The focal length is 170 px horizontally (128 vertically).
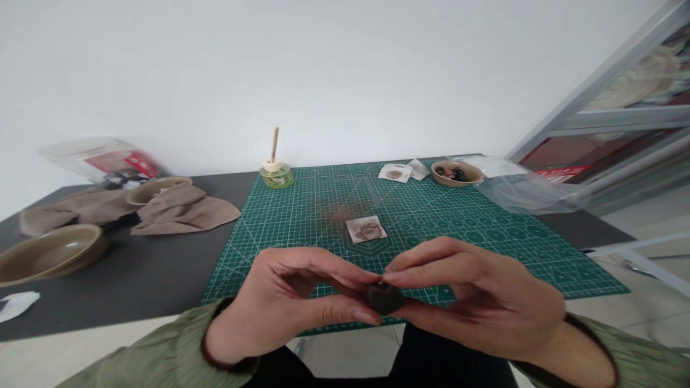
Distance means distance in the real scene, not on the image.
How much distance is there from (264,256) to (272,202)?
259mm

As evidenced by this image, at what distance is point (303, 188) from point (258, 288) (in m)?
0.312

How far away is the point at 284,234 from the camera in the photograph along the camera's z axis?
31.2 centimetres

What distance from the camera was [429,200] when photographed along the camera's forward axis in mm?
377

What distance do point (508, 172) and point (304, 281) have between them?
1.704 ft

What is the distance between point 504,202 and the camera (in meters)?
0.347

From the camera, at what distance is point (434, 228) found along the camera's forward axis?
1.039 ft

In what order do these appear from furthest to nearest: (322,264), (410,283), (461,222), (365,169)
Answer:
(365,169) > (461,222) > (322,264) > (410,283)

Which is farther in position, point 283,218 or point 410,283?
point 283,218

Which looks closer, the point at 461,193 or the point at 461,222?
the point at 461,222

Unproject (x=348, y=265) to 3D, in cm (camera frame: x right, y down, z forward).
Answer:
(0.4, 6.6, 11.7)

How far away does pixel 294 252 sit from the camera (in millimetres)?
133

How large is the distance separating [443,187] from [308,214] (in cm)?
33.6

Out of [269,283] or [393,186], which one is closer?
[269,283]

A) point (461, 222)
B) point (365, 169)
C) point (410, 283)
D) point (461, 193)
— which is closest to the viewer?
point (410, 283)

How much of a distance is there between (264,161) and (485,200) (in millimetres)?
511

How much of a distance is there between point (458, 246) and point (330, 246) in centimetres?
21.9

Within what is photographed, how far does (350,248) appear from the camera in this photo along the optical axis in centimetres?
28.7

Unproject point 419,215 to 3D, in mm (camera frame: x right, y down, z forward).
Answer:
(158, 56, 341)

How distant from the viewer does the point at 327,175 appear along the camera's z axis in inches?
17.99

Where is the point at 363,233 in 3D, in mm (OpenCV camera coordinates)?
(38, 95, 307)

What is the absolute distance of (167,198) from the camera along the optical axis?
32.7 cm

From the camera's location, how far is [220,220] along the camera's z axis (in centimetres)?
33.8
